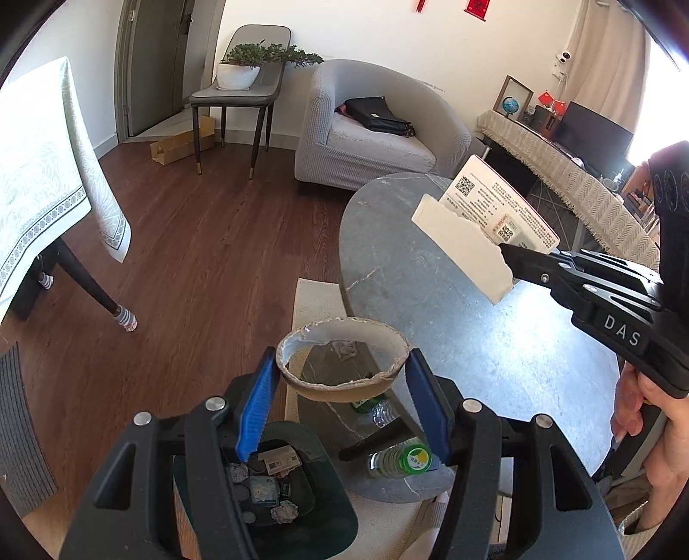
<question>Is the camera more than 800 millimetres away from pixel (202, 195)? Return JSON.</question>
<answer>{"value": true}</answer>
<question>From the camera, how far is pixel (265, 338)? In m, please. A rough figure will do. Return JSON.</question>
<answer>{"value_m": 0.71}</answer>
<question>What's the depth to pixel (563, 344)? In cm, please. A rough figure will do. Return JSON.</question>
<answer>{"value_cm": 22}</answer>
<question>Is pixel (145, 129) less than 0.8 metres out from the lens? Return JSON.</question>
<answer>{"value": false}</answer>
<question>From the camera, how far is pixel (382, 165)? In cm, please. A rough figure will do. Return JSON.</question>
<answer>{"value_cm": 101}</answer>
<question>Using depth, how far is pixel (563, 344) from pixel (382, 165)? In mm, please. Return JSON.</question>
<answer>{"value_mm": 973}</answer>
